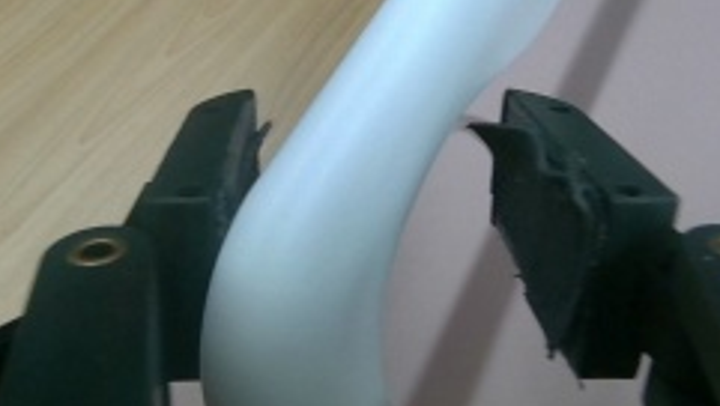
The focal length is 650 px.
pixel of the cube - no cube visible
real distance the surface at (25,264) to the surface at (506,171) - 28.7 cm
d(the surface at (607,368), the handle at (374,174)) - 4.1 cm
